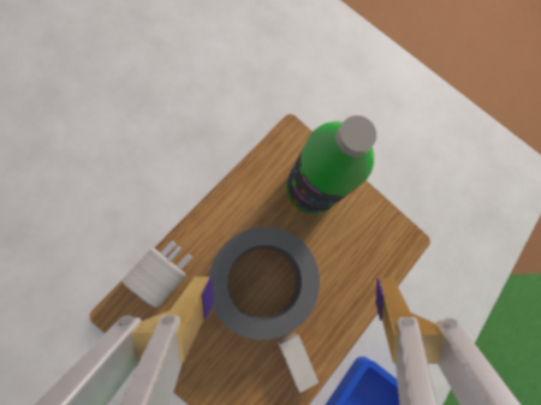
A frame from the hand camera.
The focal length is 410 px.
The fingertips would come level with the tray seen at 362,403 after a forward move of 0.201 meters.
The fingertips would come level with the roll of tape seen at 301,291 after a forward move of 0.210 meters.
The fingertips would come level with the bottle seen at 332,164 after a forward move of 0.178 meters.
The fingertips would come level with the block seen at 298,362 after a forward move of 0.194 meters.
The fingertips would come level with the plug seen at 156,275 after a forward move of 0.202 meters.
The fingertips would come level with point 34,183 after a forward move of 0.257 meters.
